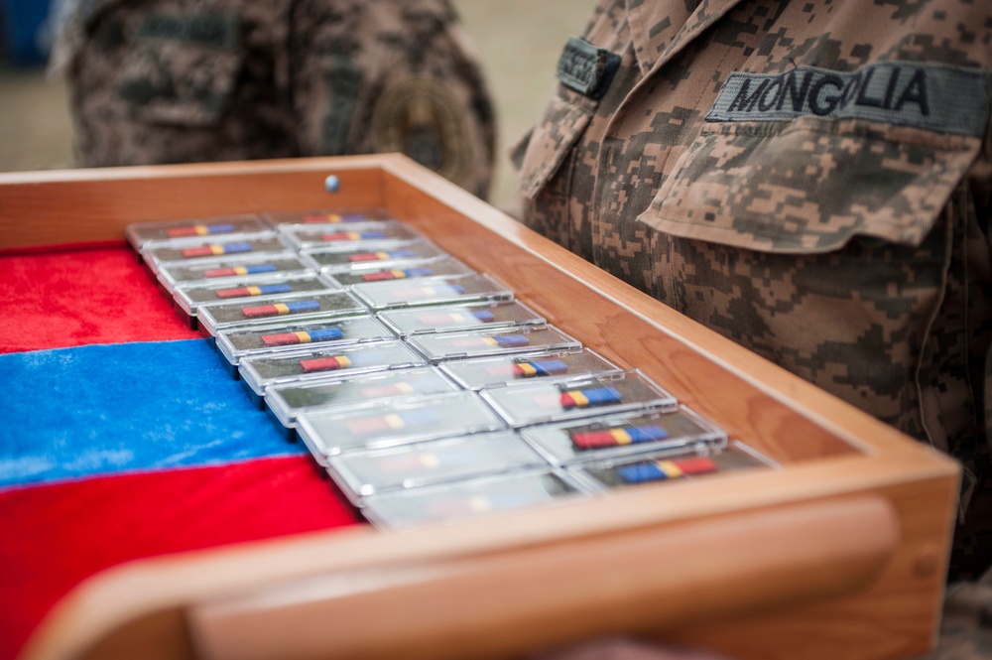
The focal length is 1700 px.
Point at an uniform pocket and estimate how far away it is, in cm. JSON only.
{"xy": [808, 186], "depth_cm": 78.5}
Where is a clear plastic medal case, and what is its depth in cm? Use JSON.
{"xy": [472, 499], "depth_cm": 67.7}
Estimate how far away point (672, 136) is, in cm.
91.4
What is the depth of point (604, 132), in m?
0.958
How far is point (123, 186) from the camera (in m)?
1.038
